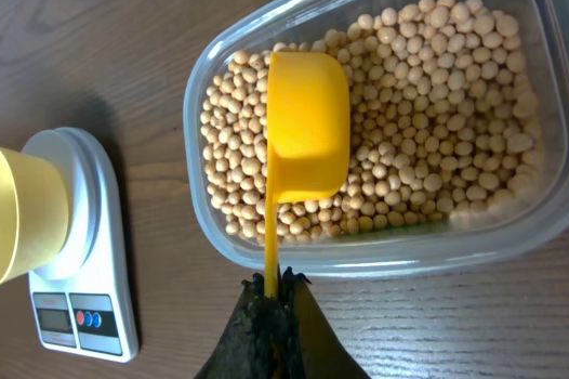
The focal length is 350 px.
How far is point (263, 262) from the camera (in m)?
0.16
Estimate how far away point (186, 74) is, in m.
0.28
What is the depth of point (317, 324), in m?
0.07
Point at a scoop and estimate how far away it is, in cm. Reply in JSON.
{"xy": [307, 80], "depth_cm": 13.2}
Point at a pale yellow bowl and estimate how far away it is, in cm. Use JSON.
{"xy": [4, 245], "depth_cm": 33.2}
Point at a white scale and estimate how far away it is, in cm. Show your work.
Position in the image: (79, 285)
Edges: (59, 128), (89, 355)
Size in the image = sqrt((89 - 59)**2 + (355 - 128)**2) = 229 px
Real size ~ 21.5 cm
Depth = focal length * real size / size in the image = 350 * 21.5 / 229 = 32.9 cm
